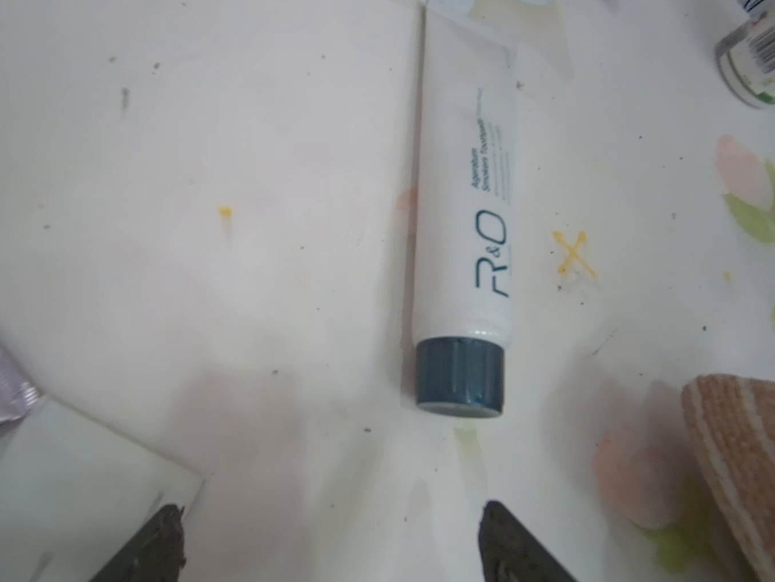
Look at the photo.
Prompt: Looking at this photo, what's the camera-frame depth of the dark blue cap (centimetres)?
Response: 12.3 cm

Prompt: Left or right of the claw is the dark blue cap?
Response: Right

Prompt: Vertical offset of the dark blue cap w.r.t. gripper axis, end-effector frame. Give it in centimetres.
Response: Up by 1.9 cm

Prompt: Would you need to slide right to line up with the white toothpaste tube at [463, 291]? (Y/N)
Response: Y

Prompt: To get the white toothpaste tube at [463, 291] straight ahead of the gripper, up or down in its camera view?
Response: Up

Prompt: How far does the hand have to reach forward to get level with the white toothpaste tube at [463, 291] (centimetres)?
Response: 5.6 cm

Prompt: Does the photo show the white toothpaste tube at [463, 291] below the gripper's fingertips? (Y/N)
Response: N

